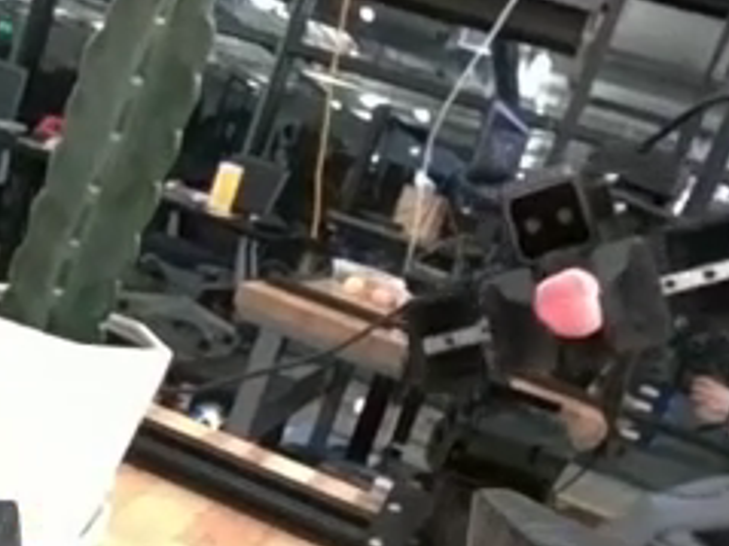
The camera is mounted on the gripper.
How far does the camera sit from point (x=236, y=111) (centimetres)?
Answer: 497.5cm
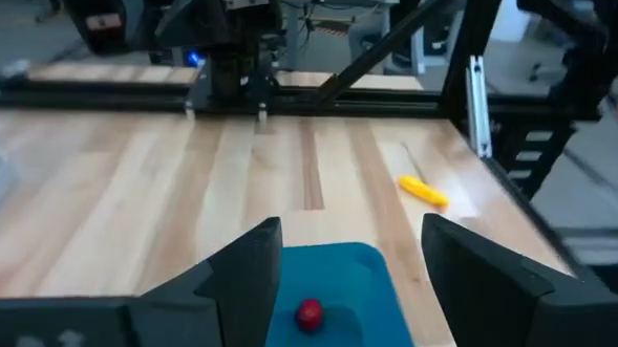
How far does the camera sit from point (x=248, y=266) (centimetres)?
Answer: 7.3cm
